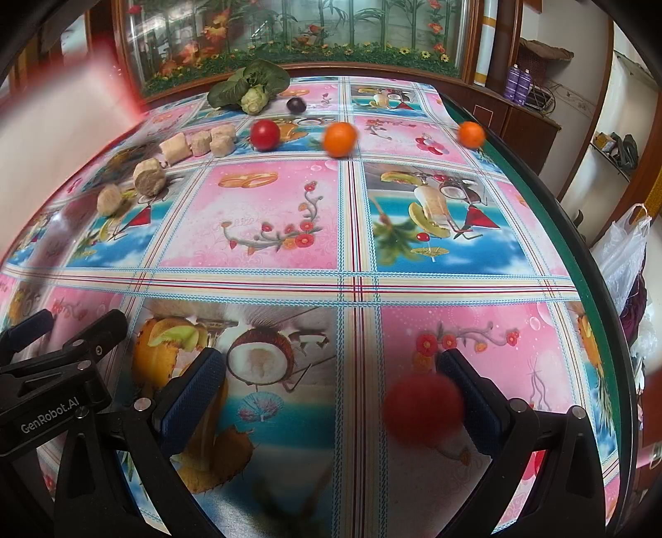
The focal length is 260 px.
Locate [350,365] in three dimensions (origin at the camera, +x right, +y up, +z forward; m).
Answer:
(0.010, -0.040, 0.111)

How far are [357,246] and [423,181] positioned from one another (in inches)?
4.00

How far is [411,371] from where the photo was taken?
108mm

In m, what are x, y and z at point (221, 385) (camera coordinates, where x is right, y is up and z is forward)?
(-0.050, -0.051, 0.103)

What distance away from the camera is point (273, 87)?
322 millimetres

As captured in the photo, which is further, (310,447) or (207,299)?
(207,299)

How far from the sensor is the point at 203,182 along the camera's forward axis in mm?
201

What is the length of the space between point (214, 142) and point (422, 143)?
0.752ft

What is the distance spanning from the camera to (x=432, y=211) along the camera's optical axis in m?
0.18

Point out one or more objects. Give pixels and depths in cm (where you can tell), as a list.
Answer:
- leafy green vegetable (248, 86): 29.1 cm
- dark plum (296, 104): 29.9 cm
- blurred red fruit (424, 407)
- red tomato (264, 134): 21.1 cm

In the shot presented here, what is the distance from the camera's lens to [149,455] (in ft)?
0.13

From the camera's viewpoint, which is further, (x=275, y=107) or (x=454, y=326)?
(x=275, y=107)

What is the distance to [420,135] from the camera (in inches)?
10.53

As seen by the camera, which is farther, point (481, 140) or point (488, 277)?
point (481, 140)

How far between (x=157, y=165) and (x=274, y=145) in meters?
0.12

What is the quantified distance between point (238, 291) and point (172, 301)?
4.3 centimetres

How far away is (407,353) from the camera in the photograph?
0.11m

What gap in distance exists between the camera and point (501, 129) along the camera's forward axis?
89.6 centimetres
